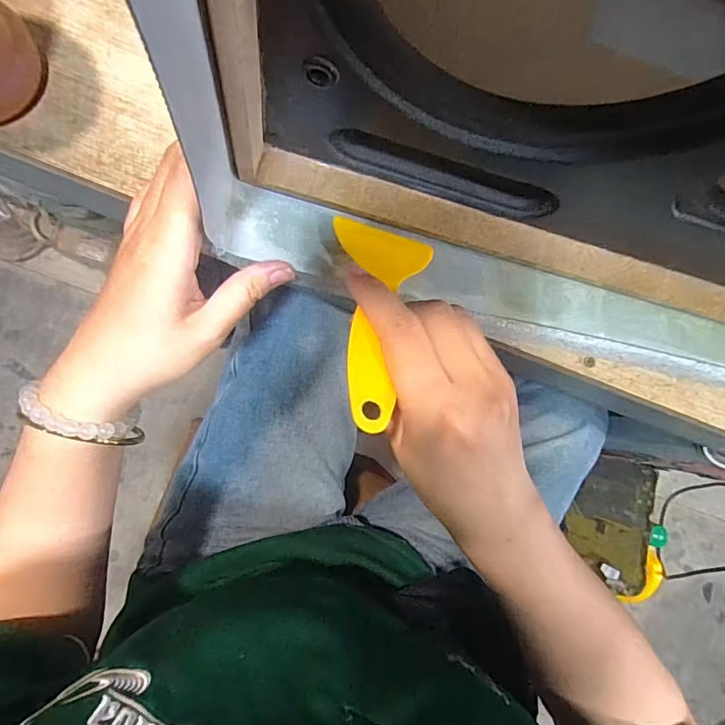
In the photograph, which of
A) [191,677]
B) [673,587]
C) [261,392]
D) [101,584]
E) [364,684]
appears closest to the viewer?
[191,677]

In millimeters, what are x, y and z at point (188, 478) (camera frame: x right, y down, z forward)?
(-170, 114, 454)

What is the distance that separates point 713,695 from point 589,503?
766 mm

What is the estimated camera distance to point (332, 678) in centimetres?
22.4

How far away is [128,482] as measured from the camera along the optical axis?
1028mm

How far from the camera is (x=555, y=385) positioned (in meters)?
0.532

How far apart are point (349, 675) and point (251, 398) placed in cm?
24.8

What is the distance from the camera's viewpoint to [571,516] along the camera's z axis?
41.63 inches

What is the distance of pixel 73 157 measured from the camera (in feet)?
0.849

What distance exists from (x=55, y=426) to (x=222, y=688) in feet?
0.453

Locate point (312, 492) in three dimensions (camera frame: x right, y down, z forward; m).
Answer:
(-0.049, 0.126, 0.451)

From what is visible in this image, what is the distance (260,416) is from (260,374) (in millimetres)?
38

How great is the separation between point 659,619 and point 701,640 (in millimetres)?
156

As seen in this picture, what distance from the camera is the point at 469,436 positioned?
19.0cm

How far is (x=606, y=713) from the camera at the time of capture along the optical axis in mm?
259

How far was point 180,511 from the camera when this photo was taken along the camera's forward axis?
450mm

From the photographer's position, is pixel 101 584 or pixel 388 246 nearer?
pixel 388 246

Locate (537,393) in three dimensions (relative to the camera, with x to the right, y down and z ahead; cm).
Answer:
(20.0, 3.5, 53.3)

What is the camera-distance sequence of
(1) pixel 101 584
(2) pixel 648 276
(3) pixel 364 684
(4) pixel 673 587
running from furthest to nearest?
1. (4) pixel 673 587
2. (1) pixel 101 584
3. (2) pixel 648 276
4. (3) pixel 364 684

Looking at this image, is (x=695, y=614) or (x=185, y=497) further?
(x=695, y=614)

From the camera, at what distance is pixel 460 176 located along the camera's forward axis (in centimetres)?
24.3

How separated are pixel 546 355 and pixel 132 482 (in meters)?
1.001

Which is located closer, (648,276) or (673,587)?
(648,276)
